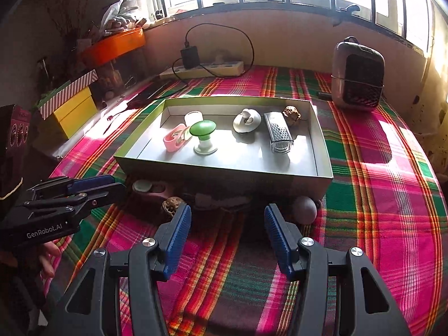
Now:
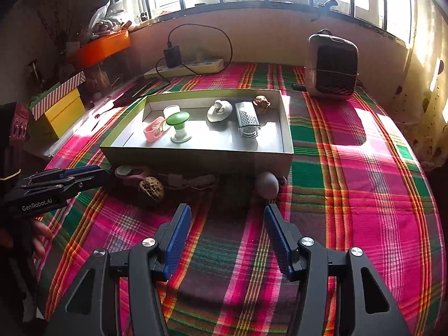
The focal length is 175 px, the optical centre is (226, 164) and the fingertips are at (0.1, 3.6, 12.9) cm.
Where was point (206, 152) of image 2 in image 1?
[238, 172]
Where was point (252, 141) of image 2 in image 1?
[284, 157]
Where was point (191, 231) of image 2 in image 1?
[221, 258]
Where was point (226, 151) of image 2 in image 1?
[261, 172]
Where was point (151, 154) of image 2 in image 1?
[174, 169]
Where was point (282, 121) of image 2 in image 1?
[313, 136]
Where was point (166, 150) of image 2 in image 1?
[192, 167]
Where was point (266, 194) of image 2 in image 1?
[303, 220]
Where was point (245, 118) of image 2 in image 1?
[277, 131]
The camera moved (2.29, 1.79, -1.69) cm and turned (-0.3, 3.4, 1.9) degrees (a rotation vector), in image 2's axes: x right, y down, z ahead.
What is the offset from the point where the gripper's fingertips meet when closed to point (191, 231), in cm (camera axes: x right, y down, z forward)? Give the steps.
Same point in image 1: (221, 258)
Lens distortion: too large to triangulate
Depth by eye ≈ 15.0 cm
Right of the camera ≈ -3.2 cm
Down from the camera ≈ 6.1 cm
From the fingertips = (right, down, depth) − fingertips = (-3.2, 6.1, 15.0) − (0.1, 3.6, 12.9) = (-3.3, 2.5, 2.1) cm
If I closed now, would that point be between the fingertips? no
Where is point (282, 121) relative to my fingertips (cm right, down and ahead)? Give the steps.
Same point in image 1: (313, 136)
Lens distortion: too large to triangulate
Depth by eye ≈ 23.1 cm
Right of the camera ≈ 7.8 cm
Down from the camera ≈ -5.9 cm
From the fingertips = (right, down, depth) − fingertips = (7.8, -5.9, 23.1) − (0.1, 3.6, 12.9) = (7.7, -9.5, 10.2) cm
If I closed now, would that point be between the fingertips? no
